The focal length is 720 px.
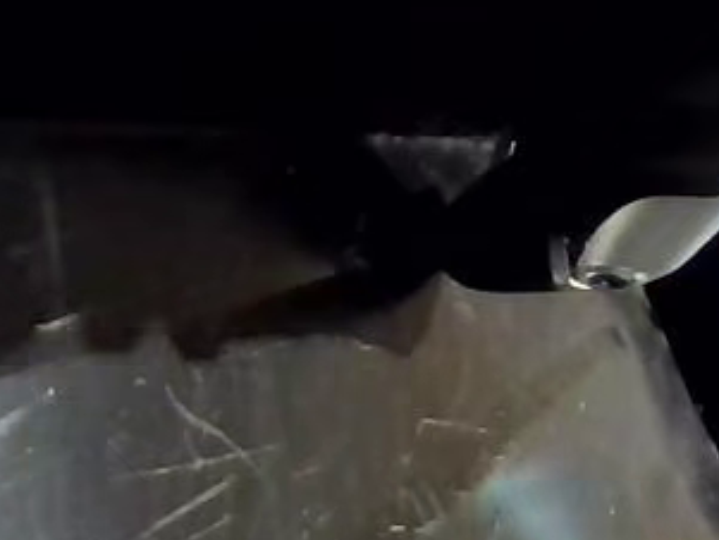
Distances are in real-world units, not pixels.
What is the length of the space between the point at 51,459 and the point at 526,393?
0.269 feet

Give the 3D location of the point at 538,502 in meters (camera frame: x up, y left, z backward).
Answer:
(-0.039, -0.030, -0.124)

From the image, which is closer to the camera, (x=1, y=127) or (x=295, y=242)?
(x=1, y=127)

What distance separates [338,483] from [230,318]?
28mm

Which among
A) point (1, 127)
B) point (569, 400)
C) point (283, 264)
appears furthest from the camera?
point (569, 400)

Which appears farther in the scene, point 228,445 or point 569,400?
point 569,400

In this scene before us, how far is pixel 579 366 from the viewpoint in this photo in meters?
0.13

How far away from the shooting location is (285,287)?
9.5 centimetres

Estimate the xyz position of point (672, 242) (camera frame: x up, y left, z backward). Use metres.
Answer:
(0.003, -0.038, -0.094)

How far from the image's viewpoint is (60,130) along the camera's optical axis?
0.08 metres

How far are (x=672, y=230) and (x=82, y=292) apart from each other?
0.07m

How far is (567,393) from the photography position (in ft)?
0.43

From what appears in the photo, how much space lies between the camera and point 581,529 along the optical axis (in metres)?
0.14

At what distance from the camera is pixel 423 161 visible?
0.10 meters

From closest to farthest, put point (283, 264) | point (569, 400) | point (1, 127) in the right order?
point (1, 127)
point (283, 264)
point (569, 400)

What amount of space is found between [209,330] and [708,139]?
57 mm

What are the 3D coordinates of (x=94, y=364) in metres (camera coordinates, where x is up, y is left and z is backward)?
(-0.011, 0.030, -0.079)

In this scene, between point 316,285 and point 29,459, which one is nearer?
point 29,459

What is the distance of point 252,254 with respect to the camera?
91 millimetres

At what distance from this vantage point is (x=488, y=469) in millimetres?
118

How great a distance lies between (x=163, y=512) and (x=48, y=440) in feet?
0.06

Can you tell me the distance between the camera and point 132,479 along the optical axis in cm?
8.2
